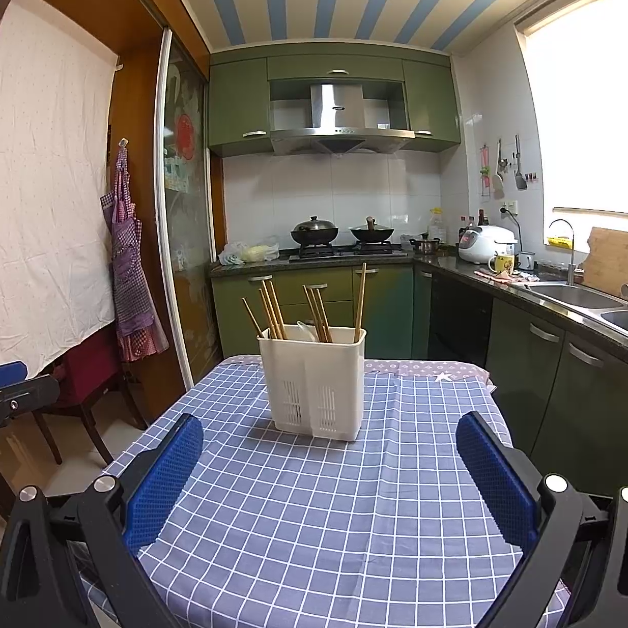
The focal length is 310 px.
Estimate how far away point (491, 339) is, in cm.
109.2
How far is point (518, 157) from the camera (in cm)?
135.4
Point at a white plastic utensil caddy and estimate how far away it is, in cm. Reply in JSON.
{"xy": [312, 380], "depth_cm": 41.8}
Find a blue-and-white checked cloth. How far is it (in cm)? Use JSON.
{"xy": [290, 546], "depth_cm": 27.4}
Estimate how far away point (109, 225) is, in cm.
114.6
